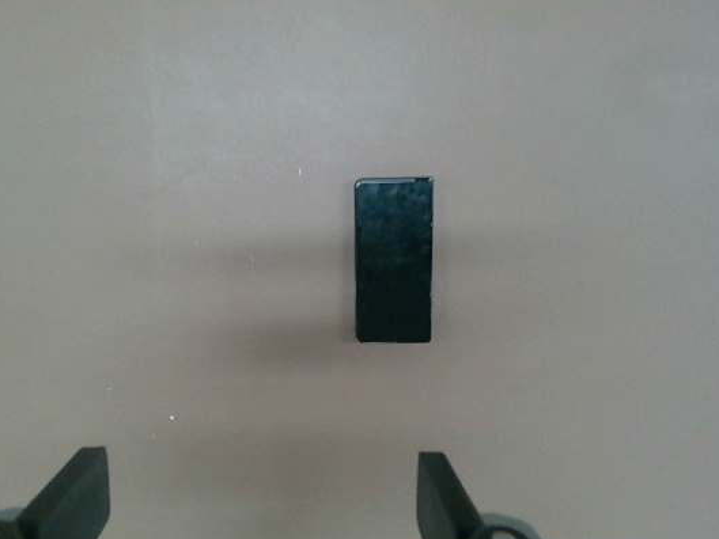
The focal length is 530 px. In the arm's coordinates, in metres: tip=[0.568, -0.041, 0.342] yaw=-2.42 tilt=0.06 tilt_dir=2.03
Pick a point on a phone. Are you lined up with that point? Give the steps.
Phone: pixel (394, 208)
Where the gripper would land: (292, 273)
Gap right in the image ≈ 0.095 m
Gap up in the image ≈ 0.061 m
Image right, in the arm's axes = (cos(yaw), sin(yaw)) = (cos(-2.42), sin(-2.42)) = (-0.751, -0.661)
Image up, in the arm's axes = (-sin(yaw), cos(yaw)) = (0.661, -0.751)
Move = gap right · image right + gap up · image up = 0.095 · (-0.751, -0.661) + 0.061 · (0.661, -0.751) = (-0.031, -0.109) m
Goal = tip + move = (0.568, -0.041) + (-0.031, -0.109) = (0.537, -0.150) m
Distance to move = √((-0.031)² + (-0.109)²) = 0.113 m
Lined up (within 0.02 m)? 0.113 ≥ 0.02, so no
